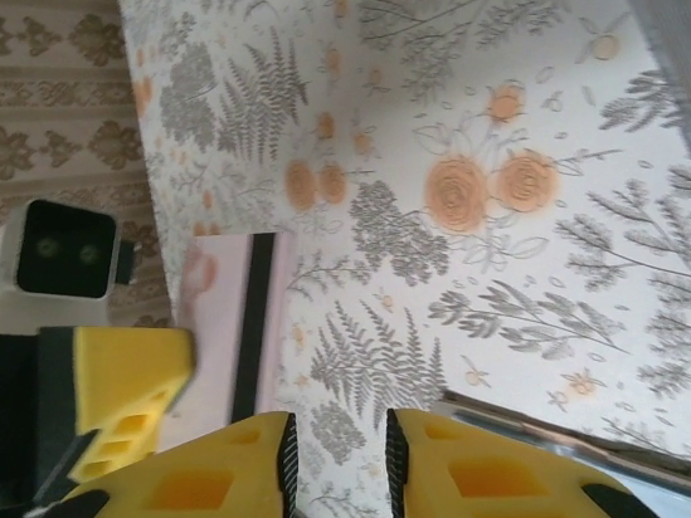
- farther from lens, point (315,44) or point (174,274): Point (174,274)
- point (203,330) distance from point (419,29): 19.7 cm
- est. distance point (687,279) to point (174,274): 58.1 cm
- point (203,330)/point (110,288) closer to camera: Point (203,330)
- point (419,29) depth estimate: 25.9 cm
- viewer distance to point (460,264): 27.2 cm
- distance point (110,288) to point (460,264): 17.9 cm
